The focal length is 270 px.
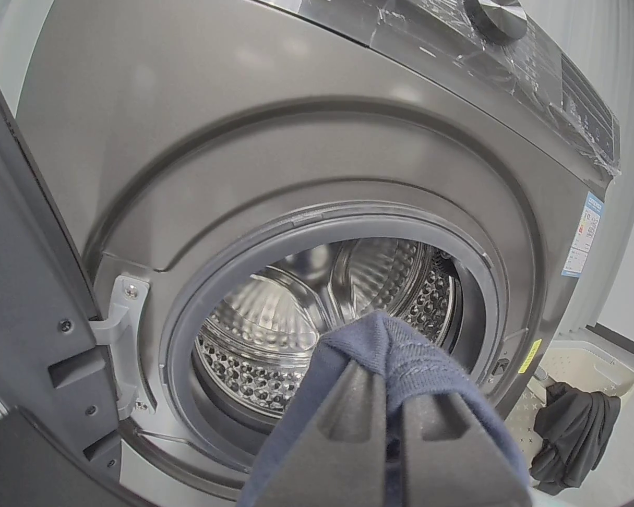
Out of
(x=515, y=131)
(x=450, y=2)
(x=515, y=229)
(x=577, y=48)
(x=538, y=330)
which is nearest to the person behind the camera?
(x=450, y=2)

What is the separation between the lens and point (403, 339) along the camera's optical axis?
0.074 m

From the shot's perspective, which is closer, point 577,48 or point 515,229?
point 515,229

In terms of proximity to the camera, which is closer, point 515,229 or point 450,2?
point 450,2

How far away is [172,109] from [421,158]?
16.1 centimetres

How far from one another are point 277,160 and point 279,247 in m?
0.054

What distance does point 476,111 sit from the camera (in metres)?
0.153

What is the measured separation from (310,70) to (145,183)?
0.386ft

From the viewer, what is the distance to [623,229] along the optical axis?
1.164 meters

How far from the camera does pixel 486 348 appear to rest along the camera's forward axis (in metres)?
0.258

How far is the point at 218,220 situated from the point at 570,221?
342mm

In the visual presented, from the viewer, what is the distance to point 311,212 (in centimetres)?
17.1

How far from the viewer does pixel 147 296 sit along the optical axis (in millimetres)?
180

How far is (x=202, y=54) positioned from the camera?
0.401 feet

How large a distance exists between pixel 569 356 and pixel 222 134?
3.414 ft

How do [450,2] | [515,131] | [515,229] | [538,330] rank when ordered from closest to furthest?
[450,2] < [515,131] < [515,229] < [538,330]

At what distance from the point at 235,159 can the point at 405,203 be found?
118 millimetres

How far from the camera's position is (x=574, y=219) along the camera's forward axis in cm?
21.6

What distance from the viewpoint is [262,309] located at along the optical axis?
0.529 m

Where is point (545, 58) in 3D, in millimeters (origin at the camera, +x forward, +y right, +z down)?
(141, 198, -170)

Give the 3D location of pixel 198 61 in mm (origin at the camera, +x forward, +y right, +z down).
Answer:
(124, -71, -99)

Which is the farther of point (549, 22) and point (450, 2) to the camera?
point (549, 22)

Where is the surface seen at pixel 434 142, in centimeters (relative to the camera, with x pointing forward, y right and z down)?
(16.7, 8.2, -7.8)
